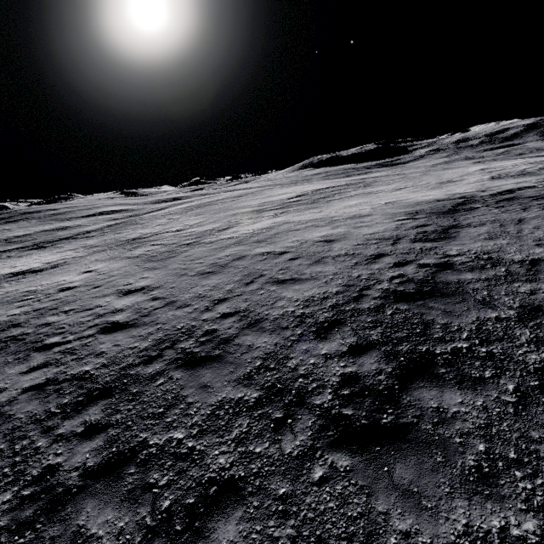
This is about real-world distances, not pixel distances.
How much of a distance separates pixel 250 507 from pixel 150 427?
8.44ft

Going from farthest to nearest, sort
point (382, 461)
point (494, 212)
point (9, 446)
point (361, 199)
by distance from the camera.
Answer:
point (361, 199)
point (494, 212)
point (9, 446)
point (382, 461)

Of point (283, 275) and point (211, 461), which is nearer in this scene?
point (211, 461)

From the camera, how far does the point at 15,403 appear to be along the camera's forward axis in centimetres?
679

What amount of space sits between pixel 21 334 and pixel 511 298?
620 inches

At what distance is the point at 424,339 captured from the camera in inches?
232

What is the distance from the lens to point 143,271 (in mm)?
14586

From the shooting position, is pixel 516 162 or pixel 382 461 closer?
pixel 382 461

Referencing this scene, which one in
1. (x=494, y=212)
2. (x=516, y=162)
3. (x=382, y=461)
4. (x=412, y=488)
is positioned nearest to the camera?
(x=412, y=488)

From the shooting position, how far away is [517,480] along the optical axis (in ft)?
11.6

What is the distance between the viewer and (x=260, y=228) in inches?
711

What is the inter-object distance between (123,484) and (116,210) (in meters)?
79.5

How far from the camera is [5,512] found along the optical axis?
4449 mm

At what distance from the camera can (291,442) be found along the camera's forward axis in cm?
454

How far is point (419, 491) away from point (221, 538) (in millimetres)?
2718

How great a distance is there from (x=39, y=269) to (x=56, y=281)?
794 centimetres

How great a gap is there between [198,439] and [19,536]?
2785mm

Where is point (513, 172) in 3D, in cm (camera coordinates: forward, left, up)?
(2198, -1955, 807)

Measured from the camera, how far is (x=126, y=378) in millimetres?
6773

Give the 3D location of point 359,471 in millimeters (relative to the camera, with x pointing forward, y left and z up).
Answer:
(3980, -1275, -2917)

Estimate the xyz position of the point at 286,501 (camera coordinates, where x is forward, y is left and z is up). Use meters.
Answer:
(3.84, -0.20, -3.24)

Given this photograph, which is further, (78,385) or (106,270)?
(106,270)

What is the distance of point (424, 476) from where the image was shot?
148 inches
